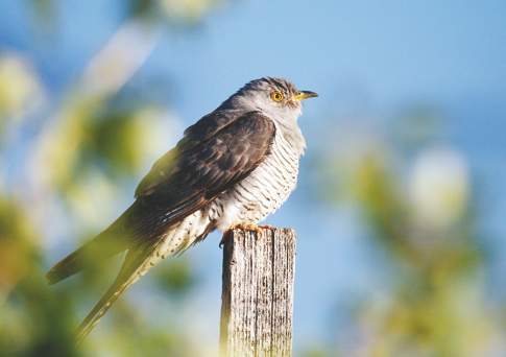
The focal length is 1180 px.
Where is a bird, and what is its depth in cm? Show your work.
Pixel: (202, 186)
Opposite edges: (77, 330), (313, 92)
Apparent size = sqrt((313 - 77)^2 + (330 - 92)^2) = 335 px
Actual size: about 31.0 cm
Depth = focal length * actual size / apparent size = 1180 * 31.0 / 335 = 109.2 cm
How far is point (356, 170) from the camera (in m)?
0.514
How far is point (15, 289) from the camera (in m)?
0.493
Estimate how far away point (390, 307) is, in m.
0.518
